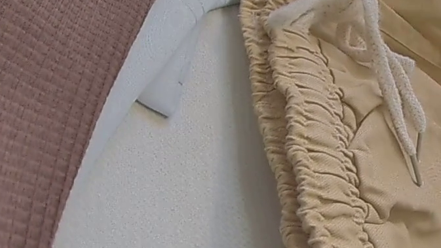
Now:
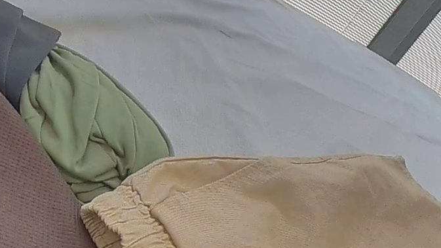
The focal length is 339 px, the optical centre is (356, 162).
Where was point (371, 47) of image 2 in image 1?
out of view
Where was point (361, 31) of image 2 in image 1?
out of view
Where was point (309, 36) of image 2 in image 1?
out of view
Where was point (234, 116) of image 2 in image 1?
out of view
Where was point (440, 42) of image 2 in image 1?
out of view
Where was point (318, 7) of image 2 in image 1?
out of view
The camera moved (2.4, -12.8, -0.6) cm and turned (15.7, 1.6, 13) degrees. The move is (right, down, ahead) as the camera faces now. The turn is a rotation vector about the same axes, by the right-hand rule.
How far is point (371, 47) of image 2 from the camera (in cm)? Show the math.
Same point in image 1: out of view, so can't triangulate
Estimated depth: about 153.3 cm
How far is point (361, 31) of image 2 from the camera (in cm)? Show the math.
Same point in image 1: out of view, so can't triangulate
Estimated depth: about 148.3 cm
